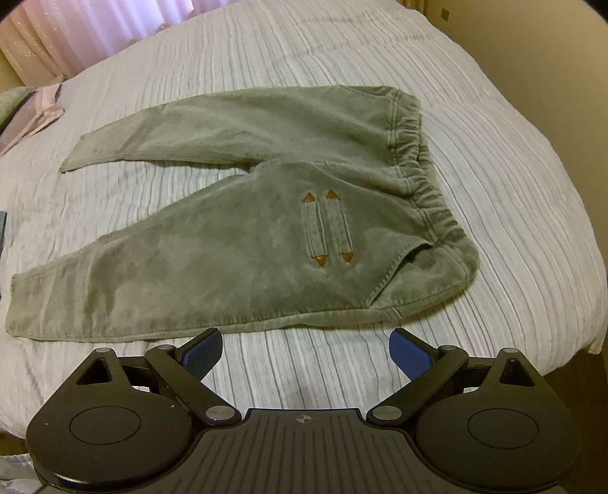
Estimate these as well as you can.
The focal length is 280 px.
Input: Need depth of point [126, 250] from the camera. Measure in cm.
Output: Maybe 39.1 cm.
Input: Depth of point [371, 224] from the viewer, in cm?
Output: It's 33.9 cm away.
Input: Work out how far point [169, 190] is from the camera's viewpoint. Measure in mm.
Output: Maybe 454 mm.
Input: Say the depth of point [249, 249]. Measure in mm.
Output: Around 355 mm.
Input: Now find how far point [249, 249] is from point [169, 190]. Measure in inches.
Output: It's about 8.7 in.
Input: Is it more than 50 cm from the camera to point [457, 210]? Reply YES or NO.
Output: NO
